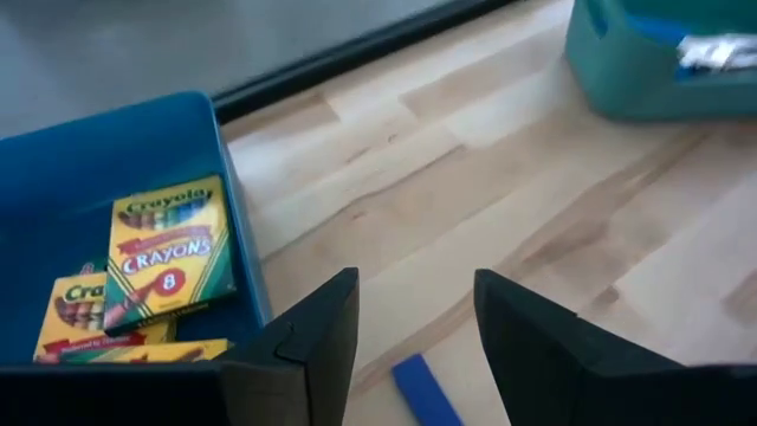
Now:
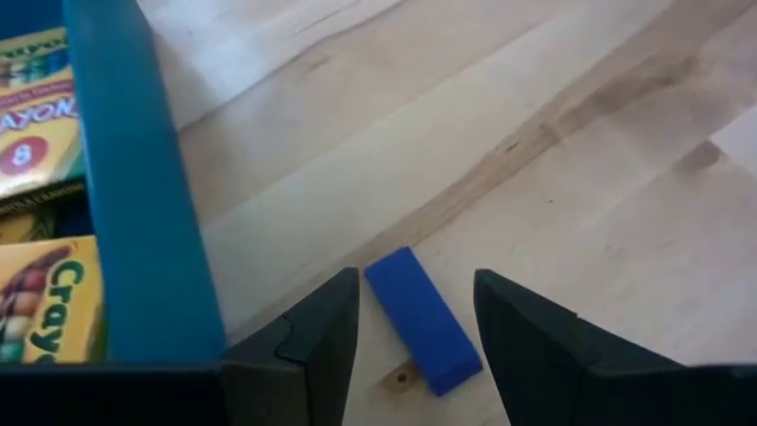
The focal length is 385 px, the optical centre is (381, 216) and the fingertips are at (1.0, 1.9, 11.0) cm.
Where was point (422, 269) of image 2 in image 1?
[429, 369]
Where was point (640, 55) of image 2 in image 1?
[570, 221]
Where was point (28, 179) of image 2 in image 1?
[175, 299]
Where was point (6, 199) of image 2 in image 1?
[160, 313]
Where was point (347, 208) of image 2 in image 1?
[380, 322]
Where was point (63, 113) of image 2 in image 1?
[193, 251]
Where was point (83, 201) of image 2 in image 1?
[204, 315]
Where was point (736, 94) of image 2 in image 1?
[629, 254]
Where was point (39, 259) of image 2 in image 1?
[183, 356]
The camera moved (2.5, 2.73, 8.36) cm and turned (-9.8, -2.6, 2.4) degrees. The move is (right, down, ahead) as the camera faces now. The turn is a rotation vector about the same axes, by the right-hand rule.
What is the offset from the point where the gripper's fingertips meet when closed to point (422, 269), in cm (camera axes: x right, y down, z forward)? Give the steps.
Match in image 1: (429, 369)
Lens distortion: small
Corrected for the turn = (429, 369) rotated by (9.8, 2.6, -2.4) degrees = (449, 295)
Shift in x = 449 - 422 = 27 px
Pixels from centre = 449 - 381 = 68 px
Depth = (focal length * move right - pixels from centre * move ahead) / shift = (385 * 2.5 - 68 * 8.36) / 27 = (962.5 - 568.48) / 27 = 394.02 / 27 = 14.6 cm
Right of the camera = (x - centre x) * depth / focal length = (422 - 381) * 14.6 / 385 = 1.6 cm
Down from the camera = (y - centre y) * depth / focal length = (269 - 216) * 14.6 / 385 = 2.0 cm
Offset = (right, down, depth) - fingertips = (1.6, 2.0, 14.6) - (1.0, 1.9, 11.0) = (0.6, 0.1, 3.6) cm
Between the fingers? no
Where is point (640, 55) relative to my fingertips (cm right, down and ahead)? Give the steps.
Match in image 1: (570, 221)
Lens distortion: small
Corrected for the turn = (570, 221) rotated by (9.8, 2.6, -2.4) degrees = (594, 145)
Shift in y = 145 - 55 = 90 px
Pixels from centre = 145 - 216 = -71 px
Depth = (focal length * move down - pixels from centre * move ahead) / shift = (385 * 2.73 - (-71) * 8.36) / 90 = (1051.05 - (-593.56)) / 90 = 1644.61 / 90 = 18.3 cm
Right of the camera: about 12.5 cm
Down from the camera: about -7.8 cm
Offset = (right, down, depth) - fingertips = (12.5, -7.8, 18.3) - (1.0, 1.9, 11.0) = (11.5, -9.7, 7.3) cm
Between the fingers? no
